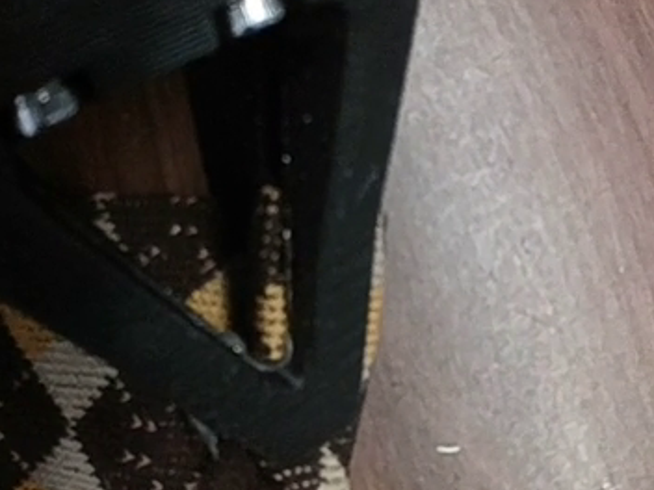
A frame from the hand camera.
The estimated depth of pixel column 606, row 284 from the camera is 11 cm.
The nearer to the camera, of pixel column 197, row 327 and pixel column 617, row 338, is pixel column 197, row 327.
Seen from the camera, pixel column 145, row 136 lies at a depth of 11 cm.
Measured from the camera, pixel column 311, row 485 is 9 cm away.
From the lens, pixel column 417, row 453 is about 11 cm away.
